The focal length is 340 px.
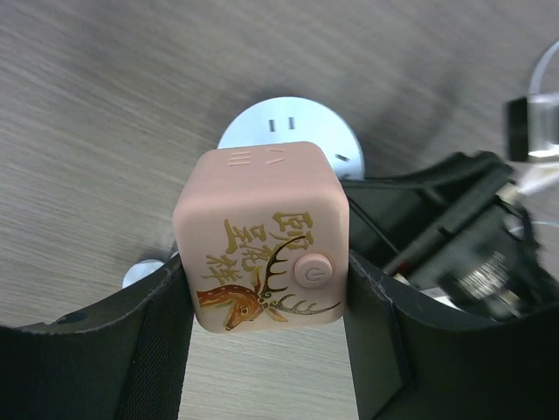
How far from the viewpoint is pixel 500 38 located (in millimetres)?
283

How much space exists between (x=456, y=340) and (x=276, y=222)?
0.06 metres

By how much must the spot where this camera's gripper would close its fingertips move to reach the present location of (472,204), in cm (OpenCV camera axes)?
(11.0, -2.2, 4.0)

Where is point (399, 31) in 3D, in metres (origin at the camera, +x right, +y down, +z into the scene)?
(0.092, -0.139, 0.261)

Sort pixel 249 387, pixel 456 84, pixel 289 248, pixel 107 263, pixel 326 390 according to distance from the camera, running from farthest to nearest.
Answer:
pixel 326 390 > pixel 249 387 > pixel 456 84 > pixel 107 263 > pixel 289 248

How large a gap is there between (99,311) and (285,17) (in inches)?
9.07

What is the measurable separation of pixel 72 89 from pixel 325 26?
0.18 meters

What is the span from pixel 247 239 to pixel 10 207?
8.45 inches

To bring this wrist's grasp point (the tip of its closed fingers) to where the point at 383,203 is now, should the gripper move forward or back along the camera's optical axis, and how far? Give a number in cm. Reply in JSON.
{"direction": "forward", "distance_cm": 6.3}

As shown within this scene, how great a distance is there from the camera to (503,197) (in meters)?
0.19

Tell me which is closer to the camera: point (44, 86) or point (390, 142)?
point (44, 86)

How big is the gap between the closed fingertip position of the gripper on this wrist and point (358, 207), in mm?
88

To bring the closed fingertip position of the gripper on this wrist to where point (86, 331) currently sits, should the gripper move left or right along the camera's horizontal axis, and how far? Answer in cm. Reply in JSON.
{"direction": "left", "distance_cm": 3.1}

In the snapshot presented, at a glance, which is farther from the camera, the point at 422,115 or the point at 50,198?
the point at 422,115

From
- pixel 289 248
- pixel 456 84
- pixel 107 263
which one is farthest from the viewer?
pixel 456 84

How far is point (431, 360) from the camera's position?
0.06m

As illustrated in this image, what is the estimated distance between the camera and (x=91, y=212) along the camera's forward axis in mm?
246

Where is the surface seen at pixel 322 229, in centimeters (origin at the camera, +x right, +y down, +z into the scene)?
(1.4, 0.6, 11.0)

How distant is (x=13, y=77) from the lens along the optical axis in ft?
0.70

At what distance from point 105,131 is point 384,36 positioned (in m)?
0.22

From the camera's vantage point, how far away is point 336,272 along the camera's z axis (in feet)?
0.38

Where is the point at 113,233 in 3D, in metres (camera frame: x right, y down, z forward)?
(-0.125, 0.016, 0.254)

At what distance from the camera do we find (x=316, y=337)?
327 mm

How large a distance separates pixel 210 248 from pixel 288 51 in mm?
189

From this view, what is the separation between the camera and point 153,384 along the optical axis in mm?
89

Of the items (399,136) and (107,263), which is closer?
(107,263)

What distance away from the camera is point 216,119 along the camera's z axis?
0.815ft
